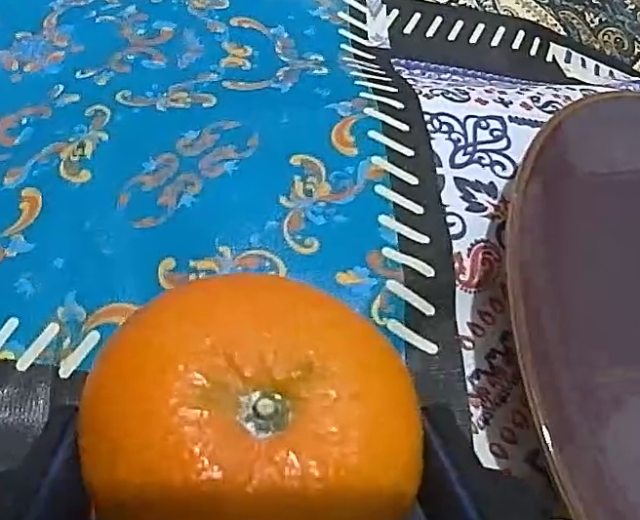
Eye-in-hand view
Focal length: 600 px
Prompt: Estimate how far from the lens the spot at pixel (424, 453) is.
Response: ~10.3 cm.

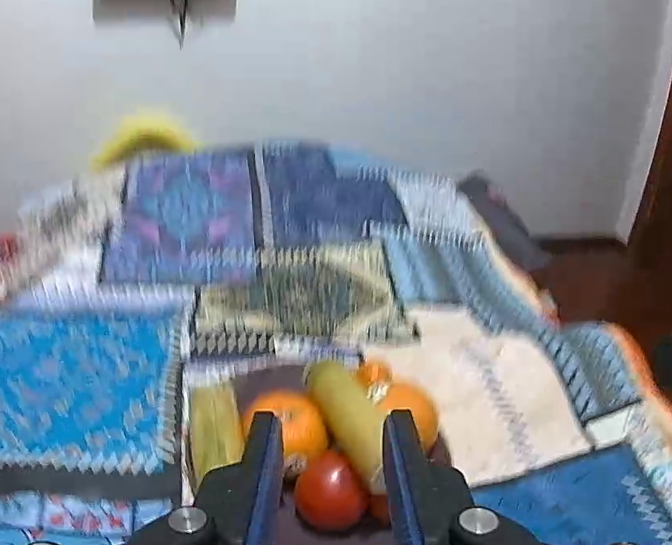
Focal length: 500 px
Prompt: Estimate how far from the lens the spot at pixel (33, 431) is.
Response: ~32.8 cm.

